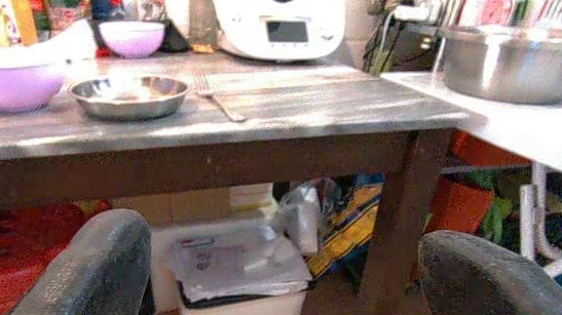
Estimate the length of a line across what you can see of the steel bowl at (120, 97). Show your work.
Real span ≈ 13.6 cm
Edges: (75, 97), (184, 97)
Span in the image = 184 − 75 = 109 px
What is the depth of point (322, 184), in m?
1.15
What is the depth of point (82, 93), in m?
0.57
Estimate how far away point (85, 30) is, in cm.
91.1
